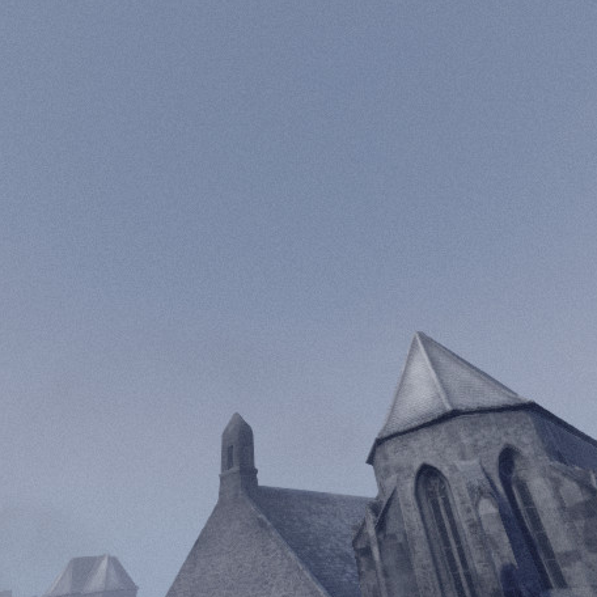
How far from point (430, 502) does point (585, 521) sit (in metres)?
4.16

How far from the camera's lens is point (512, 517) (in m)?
11.9

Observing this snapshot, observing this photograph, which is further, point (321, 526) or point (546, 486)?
point (321, 526)

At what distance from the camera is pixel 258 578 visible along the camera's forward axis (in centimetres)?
2036

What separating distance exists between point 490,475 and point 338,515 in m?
17.0

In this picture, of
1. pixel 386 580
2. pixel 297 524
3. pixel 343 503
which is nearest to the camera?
pixel 386 580

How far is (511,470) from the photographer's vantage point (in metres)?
13.2

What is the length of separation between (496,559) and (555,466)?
3812mm

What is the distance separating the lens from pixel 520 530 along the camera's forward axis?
1212cm

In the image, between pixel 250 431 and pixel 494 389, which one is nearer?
pixel 494 389

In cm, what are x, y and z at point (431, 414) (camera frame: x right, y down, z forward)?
(442, 398, 1400)

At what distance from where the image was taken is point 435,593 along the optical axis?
1206 cm

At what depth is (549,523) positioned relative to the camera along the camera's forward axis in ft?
40.0

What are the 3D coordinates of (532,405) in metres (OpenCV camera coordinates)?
(7.75, 3.68, 13.94)

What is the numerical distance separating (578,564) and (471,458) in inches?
136

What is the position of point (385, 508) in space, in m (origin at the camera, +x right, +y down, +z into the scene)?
(2.74, 6.70, 13.35)

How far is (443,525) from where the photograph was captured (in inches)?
512

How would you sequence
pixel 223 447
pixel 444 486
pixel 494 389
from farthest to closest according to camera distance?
pixel 223 447 > pixel 494 389 > pixel 444 486

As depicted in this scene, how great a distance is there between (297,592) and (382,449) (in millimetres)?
8740

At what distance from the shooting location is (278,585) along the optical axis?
19.4 meters

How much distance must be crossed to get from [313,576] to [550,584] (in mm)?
10309

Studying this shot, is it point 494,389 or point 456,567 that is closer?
point 456,567

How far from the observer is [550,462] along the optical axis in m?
13.0
